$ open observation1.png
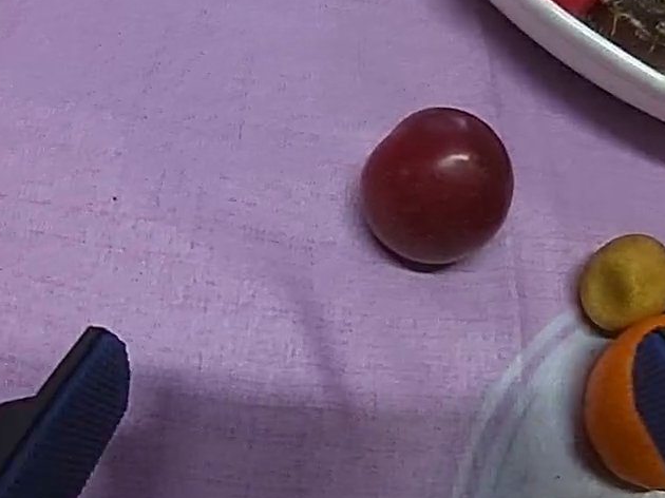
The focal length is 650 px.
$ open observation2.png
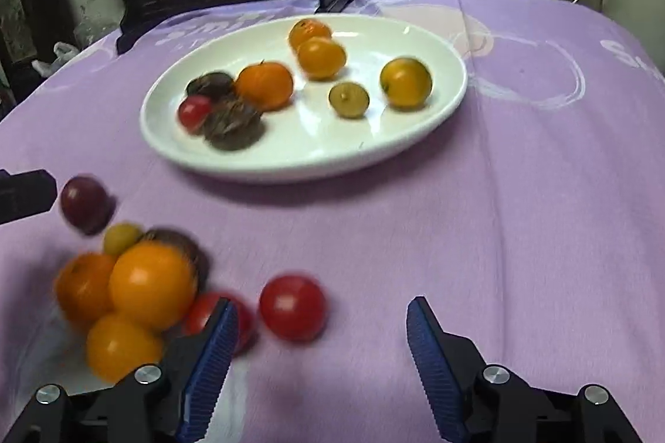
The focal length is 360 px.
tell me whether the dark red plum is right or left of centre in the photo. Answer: left
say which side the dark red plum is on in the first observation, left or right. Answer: right
